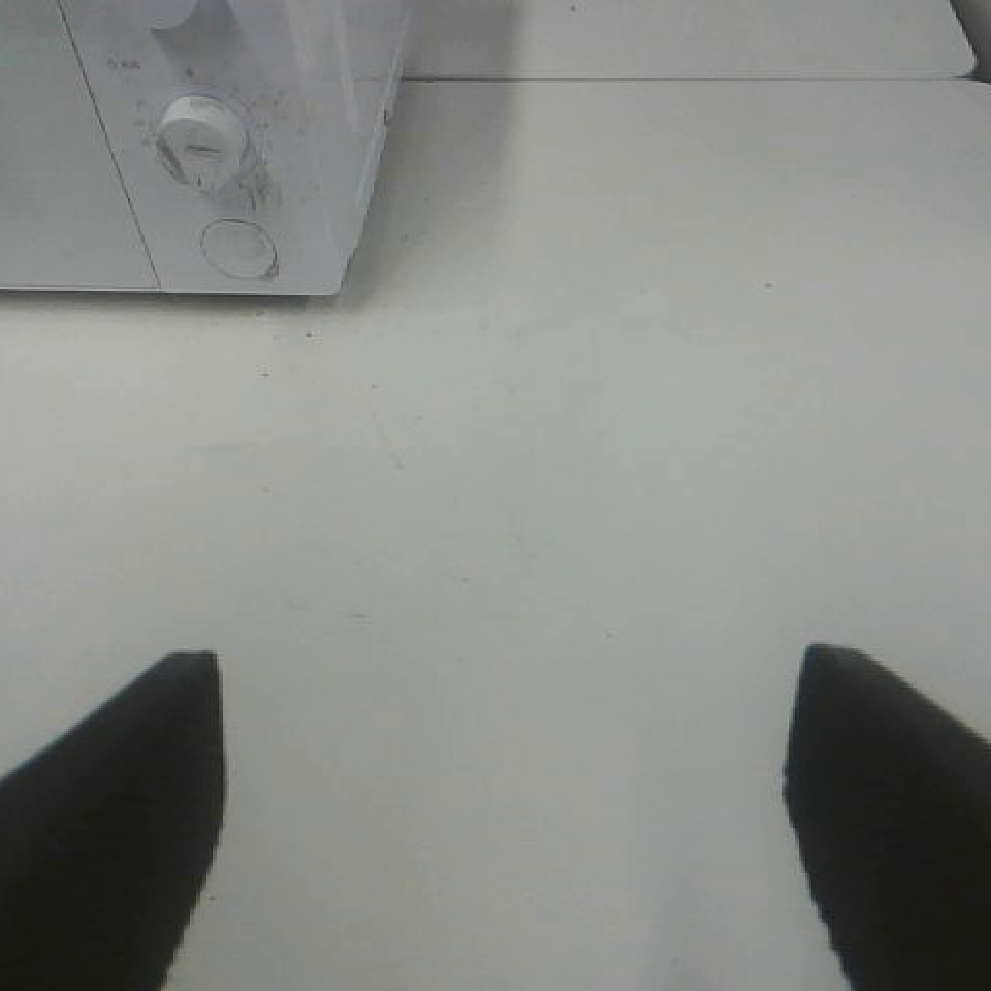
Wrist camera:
end effector to the microwave at [129, 145] axial - 15.2 inches
left/right shift for the microwave at [129, 145] - left 6.3 inches
the round button at [236, 246] side relative to gripper (left/right) - left
the round button at [236, 246] forward offset from the gripper tips along the gripper's pointing direction - 16.1 inches
